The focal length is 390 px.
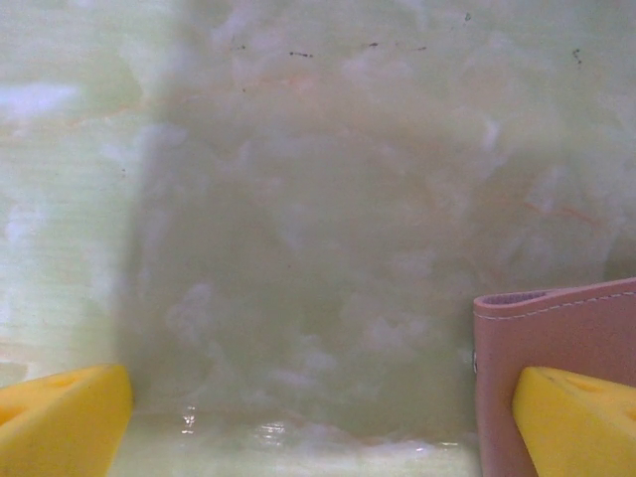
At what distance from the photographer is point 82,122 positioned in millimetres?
89

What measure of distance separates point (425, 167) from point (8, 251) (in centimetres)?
10.0

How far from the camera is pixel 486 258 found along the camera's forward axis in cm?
9.8

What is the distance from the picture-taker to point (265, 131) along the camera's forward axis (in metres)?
0.091

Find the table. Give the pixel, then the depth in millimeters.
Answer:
(318, 199), 94 millimeters

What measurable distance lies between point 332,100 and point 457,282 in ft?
0.177

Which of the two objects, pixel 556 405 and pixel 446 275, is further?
pixel 446 275

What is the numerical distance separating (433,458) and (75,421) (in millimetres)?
84

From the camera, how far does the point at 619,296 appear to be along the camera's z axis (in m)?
0.091

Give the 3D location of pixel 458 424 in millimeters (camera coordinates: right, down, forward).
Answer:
(37, 49, 101)

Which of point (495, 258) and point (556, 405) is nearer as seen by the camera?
point (556, 405)

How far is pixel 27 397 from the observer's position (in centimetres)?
7.1

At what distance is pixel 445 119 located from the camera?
9.4 centimetres

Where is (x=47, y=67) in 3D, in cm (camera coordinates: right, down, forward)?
(-6.1, -3.9, 8.7)

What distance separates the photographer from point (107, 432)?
0.084 metres

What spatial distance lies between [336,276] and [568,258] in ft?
0.196

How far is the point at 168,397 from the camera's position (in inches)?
3.76
